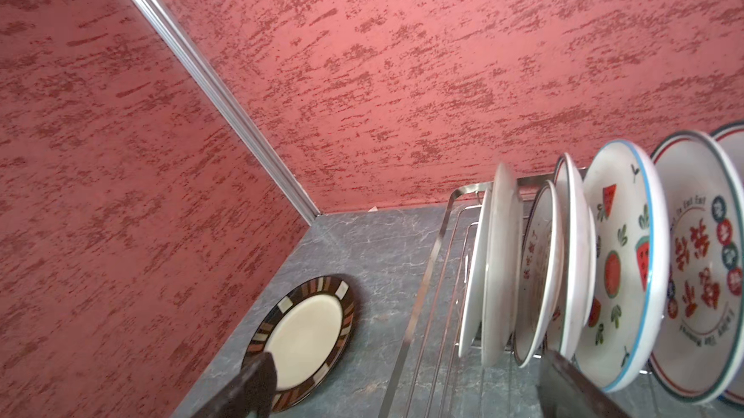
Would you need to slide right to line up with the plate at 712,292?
Yes
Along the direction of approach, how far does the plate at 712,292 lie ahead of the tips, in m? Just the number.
0.10
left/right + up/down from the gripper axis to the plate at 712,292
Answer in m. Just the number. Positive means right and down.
[0.23, 0.06]
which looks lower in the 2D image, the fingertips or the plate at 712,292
The fingertips
